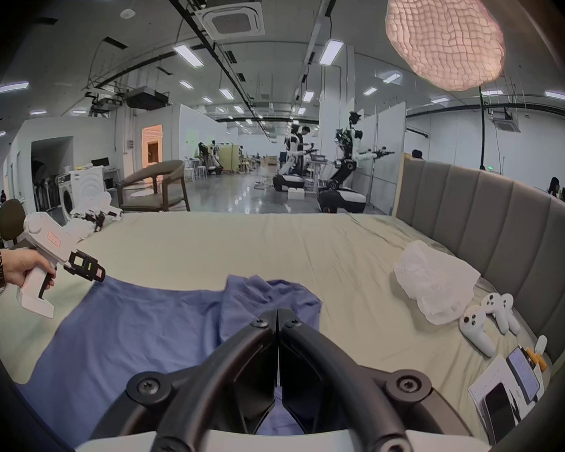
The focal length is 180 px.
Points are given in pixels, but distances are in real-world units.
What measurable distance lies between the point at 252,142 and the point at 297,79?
3.296m

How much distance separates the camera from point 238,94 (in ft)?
21.383

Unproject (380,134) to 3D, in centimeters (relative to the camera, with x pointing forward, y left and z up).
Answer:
(264.9, -169.7, 159.2)

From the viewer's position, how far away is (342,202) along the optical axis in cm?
240.7

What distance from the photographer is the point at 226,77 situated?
5315 mm

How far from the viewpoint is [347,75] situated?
4456 millimetres

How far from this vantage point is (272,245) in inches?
23.19

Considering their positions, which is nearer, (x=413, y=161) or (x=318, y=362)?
(x=318, y=362)

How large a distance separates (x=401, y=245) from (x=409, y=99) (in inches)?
345.36

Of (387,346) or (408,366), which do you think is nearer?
(408,366)

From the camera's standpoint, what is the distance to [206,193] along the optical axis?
396.5cm

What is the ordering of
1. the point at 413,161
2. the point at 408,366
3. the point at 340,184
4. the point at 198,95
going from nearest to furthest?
the point at 408,366 → the point at 413,161 → the point at 340,184 → the point at 198,95

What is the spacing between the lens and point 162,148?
5.753 m

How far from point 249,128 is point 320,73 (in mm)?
3686

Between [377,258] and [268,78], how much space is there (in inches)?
326.82

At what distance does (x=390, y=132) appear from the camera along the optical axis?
7.589 feet

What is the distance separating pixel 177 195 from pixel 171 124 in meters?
6.224

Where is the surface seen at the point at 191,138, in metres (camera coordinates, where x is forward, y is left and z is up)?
(6.201, 3.567, 3.482)

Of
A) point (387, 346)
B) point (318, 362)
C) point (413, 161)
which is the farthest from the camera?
point (413, 161)

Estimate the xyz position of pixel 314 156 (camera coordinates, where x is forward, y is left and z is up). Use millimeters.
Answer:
(3835, -701, 1538)

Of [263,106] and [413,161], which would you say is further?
[263,106]

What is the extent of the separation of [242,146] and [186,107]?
9.264 feet

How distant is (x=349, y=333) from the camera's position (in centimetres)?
27.8
